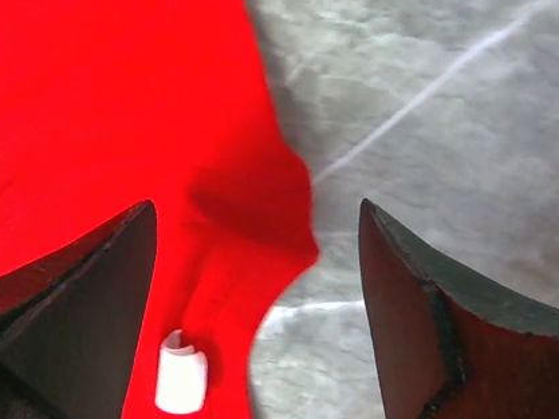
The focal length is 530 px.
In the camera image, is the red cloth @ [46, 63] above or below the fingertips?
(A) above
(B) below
A
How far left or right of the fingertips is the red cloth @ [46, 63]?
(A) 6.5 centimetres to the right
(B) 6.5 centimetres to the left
B
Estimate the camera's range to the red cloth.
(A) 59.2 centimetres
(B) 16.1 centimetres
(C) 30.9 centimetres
B
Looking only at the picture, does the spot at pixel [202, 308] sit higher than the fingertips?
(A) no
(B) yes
A
